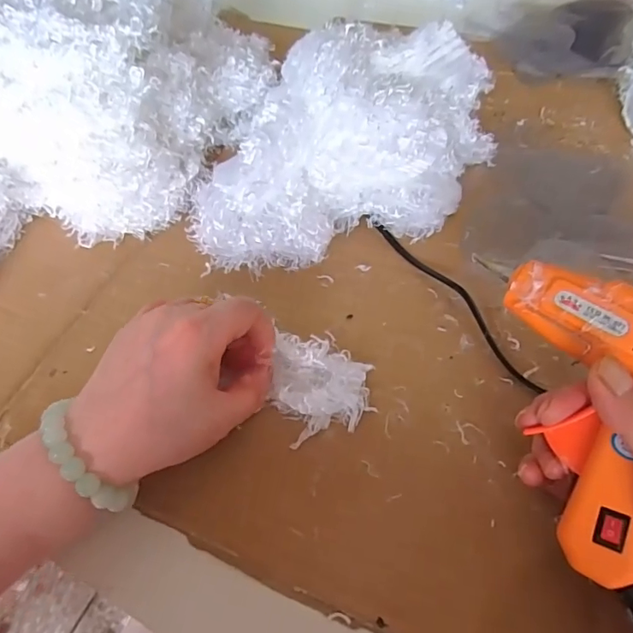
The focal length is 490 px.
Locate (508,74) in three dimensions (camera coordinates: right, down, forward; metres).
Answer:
(0.190, -0.239, 0.483)

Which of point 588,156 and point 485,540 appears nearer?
point 485,540

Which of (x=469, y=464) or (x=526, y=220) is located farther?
(x=526, y=220)

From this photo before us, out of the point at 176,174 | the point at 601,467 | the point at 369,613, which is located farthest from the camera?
the point at 176,174

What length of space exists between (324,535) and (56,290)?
26.6cm

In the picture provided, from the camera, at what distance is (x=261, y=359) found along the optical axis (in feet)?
0.942

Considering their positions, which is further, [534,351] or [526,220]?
[526,220]

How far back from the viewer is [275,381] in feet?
0.984

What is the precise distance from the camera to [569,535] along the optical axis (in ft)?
0.689

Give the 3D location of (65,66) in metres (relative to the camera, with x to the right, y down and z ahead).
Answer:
(-0.183, -0.183, 0.356)

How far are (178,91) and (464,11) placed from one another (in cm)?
37.6

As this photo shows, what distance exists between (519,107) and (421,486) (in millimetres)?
364

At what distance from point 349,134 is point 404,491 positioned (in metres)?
0.237

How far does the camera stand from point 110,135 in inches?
13.99

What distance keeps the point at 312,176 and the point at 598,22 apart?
1.391 ft

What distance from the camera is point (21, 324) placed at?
348 millimetres

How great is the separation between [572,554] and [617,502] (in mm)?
30

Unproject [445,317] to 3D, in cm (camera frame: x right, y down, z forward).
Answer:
(8.5, 0.1, 32.1)

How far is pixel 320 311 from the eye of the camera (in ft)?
1.093

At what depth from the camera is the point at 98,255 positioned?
0.382 m

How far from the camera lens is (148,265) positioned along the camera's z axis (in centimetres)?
37.2

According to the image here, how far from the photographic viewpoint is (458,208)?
0.380m

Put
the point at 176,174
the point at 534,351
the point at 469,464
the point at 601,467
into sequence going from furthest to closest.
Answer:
the point at 176,174
the point at 534,351
the point at 469,464
the point at 601,467
